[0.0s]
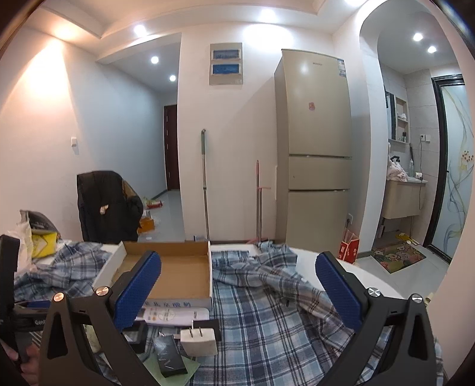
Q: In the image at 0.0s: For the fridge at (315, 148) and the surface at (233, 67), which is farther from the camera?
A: the surface at (233, 67)
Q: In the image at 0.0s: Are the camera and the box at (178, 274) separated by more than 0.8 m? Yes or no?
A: no
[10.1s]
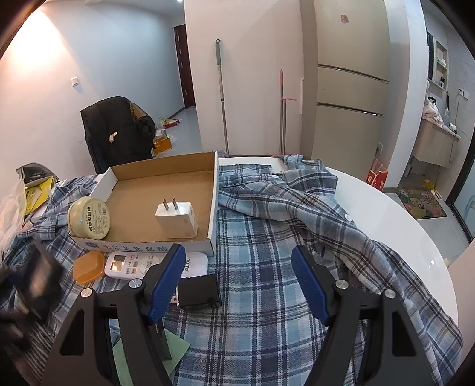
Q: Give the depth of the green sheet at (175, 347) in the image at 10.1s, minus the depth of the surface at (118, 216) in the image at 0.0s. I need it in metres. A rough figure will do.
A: -1.2 m
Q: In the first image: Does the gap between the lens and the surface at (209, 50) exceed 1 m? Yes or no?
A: yes
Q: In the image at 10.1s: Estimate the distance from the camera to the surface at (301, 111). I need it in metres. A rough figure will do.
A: roughly 1.4 m
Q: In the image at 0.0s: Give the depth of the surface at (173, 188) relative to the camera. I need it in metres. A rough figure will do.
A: roughly 4.4 m
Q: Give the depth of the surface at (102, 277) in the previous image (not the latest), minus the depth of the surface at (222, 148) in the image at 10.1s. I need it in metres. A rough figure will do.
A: -1.5 m
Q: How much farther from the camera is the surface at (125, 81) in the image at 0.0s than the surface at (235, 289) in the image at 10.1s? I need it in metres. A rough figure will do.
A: 2.1 m
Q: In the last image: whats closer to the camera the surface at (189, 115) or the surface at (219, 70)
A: the surface at (219, 70)
